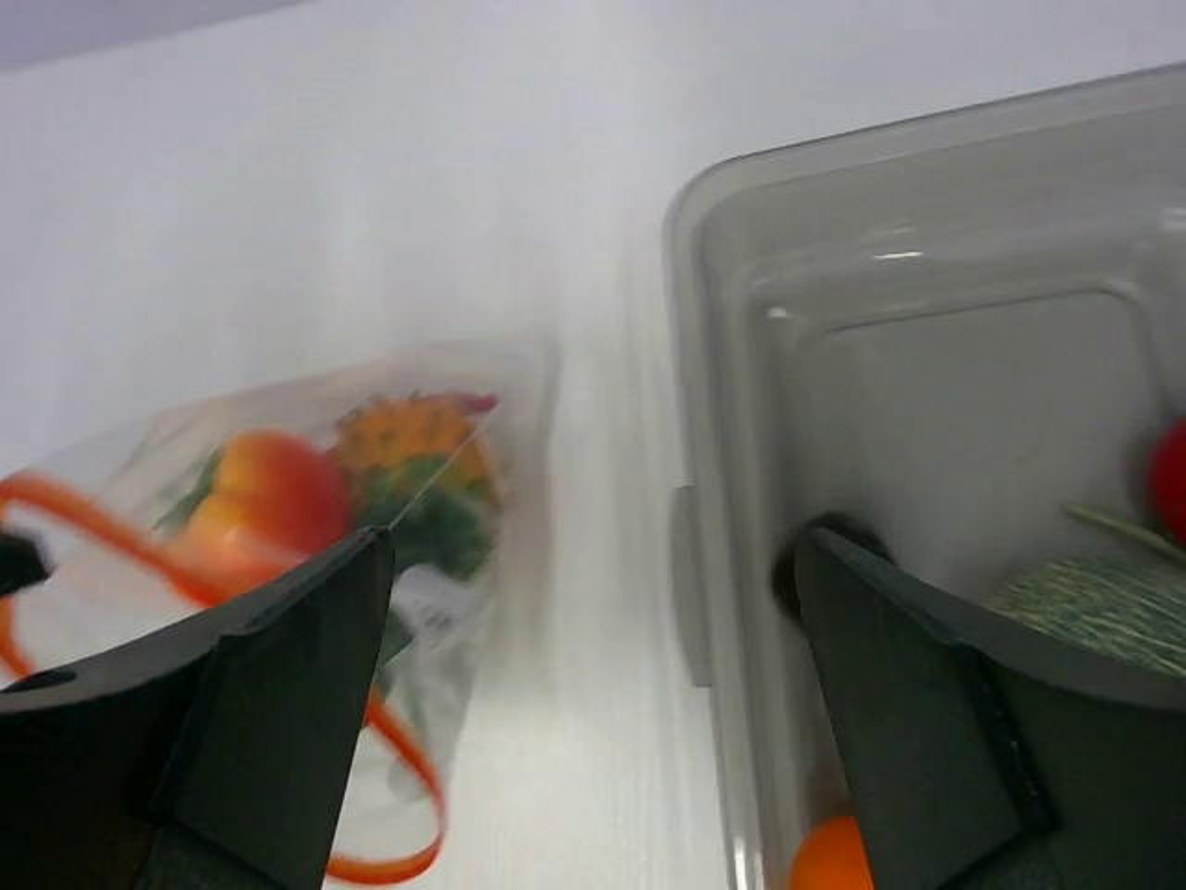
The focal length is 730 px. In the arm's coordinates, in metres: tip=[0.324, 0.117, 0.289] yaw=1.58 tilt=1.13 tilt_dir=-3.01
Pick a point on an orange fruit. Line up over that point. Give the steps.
Orange fruit: at (829, 861)
Going straight down, the gripper lands at: (707, 596)
Gap right in the image ~ 0.046 m
Gap up in the image ~ -0.113 m
Image right, in the arm's axes = (cos(yaw), sin(yaw)) = (cos(1.58), sin(1.58)) = (-0.009, 1.000)
Image up, in the arm's axes = (-sin(yaw), cos(yaw)) = (-1.000, -0.009)
Move = gap right * image right + gap up * image up = 0.046 * (-0.009, 1.000) + (-0.113) * (-1.000, -0.009) = (0.113, 0.047) m
Target = tip + move = (0.324, 0.117) + (0.113, 0.047) = (0.437, 0.164) m
Length of the move = sqrt(0.113**2 + 0.047**2) = 0.122 m
Lined up already (within 0.02 m)? 0.122 >= 0.02, so no
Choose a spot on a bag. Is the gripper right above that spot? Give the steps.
Bag: at (215, 495)
Going straight down, the gripper lands at: (707, 596)
Gap right in the image ~ -0.183 m
Gap up in the image ~ 0.038 m
Image right, in the arm's axes = (cos(yaw), sin(yaw)) = (cos(1.58), sin(1.58)) = (-0.009, 1.000)
Image up, in the arm's axes = (-sin(yaw), cos(yaw)) = (-1.000, -0.009)
Move = gap right * image right + gap up * image up = -0.183 * (-0.009, 1.000) + 0.038 * (-1.000, -0.009) = (-0.036, -0.183) m
Target = tip + move = (0.324, 0.117) + (-0.036, -0.183) = (0.288, -0.066) m
Length of the move = sqrt((-0.036)**2 + (-0.183)**2) = 0.187 m
Lined up (within 0.02 m)? 0.187 >= 0.02, so no
